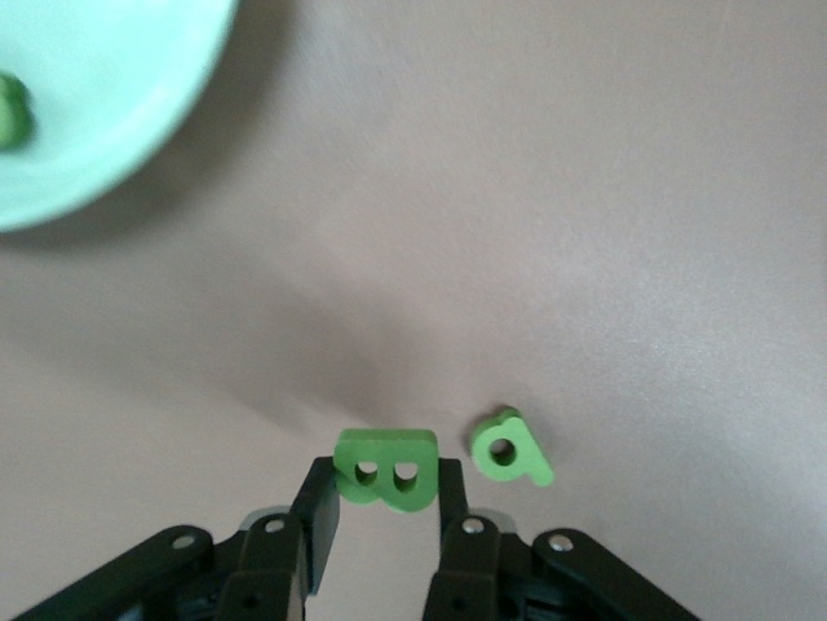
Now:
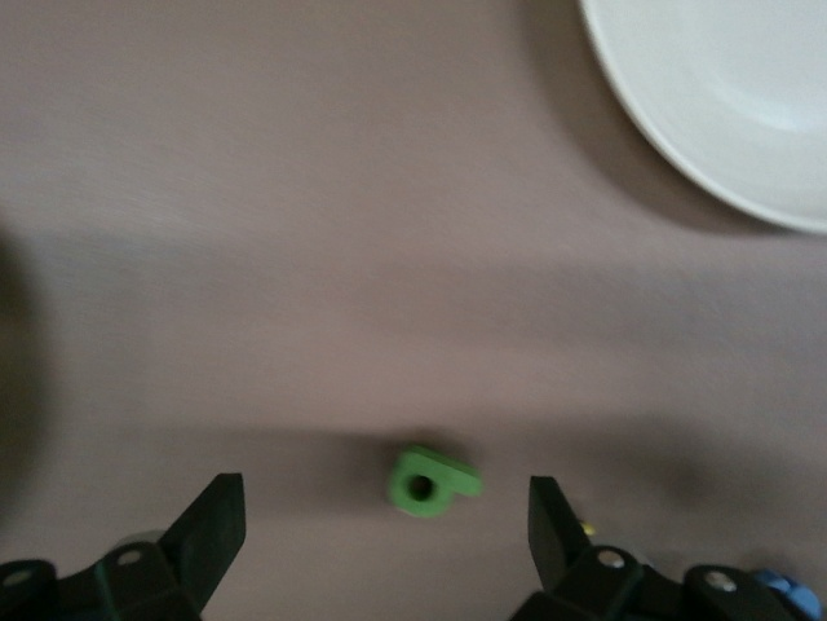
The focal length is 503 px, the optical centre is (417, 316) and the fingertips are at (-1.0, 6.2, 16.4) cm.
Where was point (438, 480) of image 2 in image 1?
[524, 452]
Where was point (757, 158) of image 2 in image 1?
out of view
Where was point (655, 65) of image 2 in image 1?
out of view
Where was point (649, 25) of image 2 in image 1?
out of view
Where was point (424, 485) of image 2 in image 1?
[503, 450]
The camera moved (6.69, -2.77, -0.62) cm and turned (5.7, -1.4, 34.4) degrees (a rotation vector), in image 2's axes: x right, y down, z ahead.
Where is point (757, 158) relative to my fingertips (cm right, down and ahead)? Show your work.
Same point in image 1: out of view, so can't triangulate
Depth: about 18.1 cm
Right of the camera: about 12.4 cm
Down from the camera: about -5.7 cm
From the fingertips = (right, down, depth) - fingertips = (12.4, -5.7, 18.1) - (-1.0, 6.2, 16.4) = (13.4, -11.9, 1.7) cm
If I closed now, would that point be between the fingertips? no
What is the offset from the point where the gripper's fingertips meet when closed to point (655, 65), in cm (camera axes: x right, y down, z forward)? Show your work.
Same point in image 1: out of view, so can't triangulate
Depth: about 17.3 cm
Right of the camera = (x - centre x) * depth / focal length = (655 - 417) * 17.3 / 503 = 8.2 cm
Down from the camera = (y - centre y) * depth / focal length = (65 - 316) * 17.3 / 503 = -8.6 cm
From the fingertips = (right, down, depth) - fingertips = (8.2, -8.6, 17.3) - (-1.0, 6.2, 16.4) = (9.2, -14.8, 0.9) cm
If I closed now, would that point be between the fingertips? no
